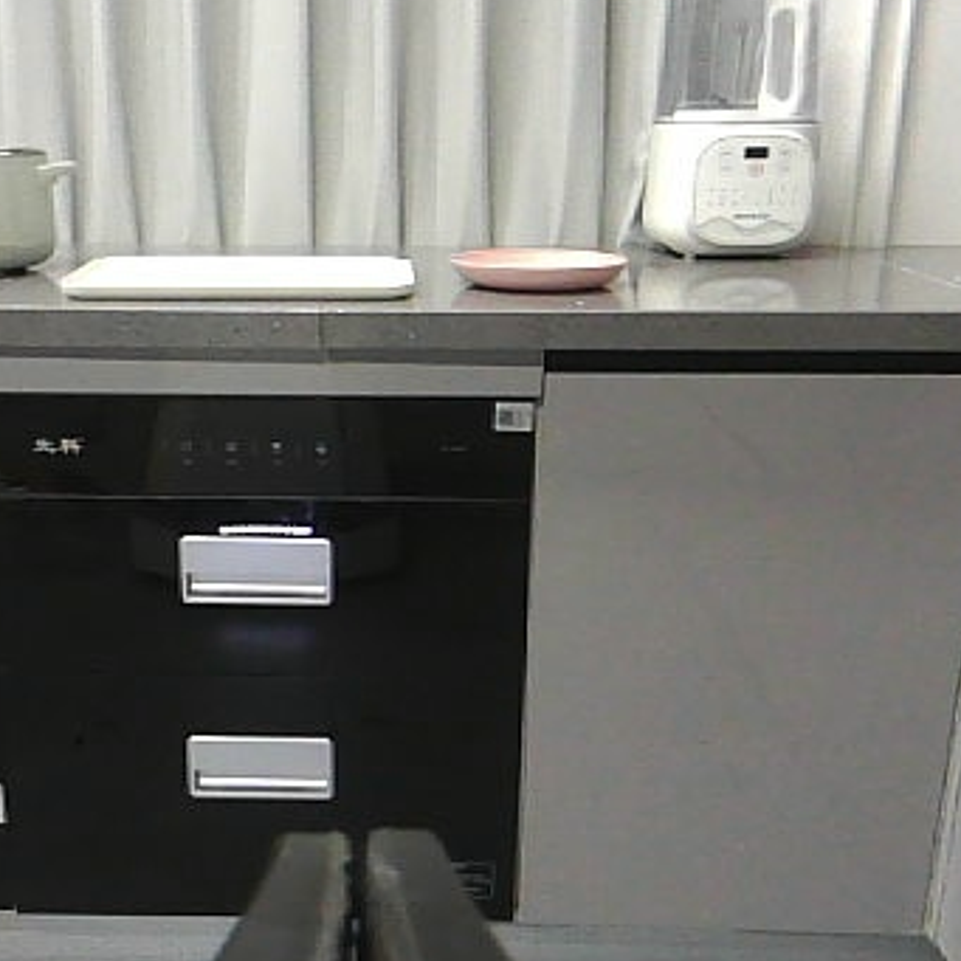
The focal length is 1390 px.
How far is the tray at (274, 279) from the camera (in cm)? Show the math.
Actual span: about 38.1 cm
Opposite edges: (63, 279), (415, 279)
Apparent span = 415 - 63 = 352 px
Depth = focal length * actual span / apparent span = 1390 * 38.1 / 352 = 150.5 cm
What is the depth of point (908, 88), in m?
1.873
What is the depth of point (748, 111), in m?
1.747
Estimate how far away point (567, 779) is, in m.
1.560
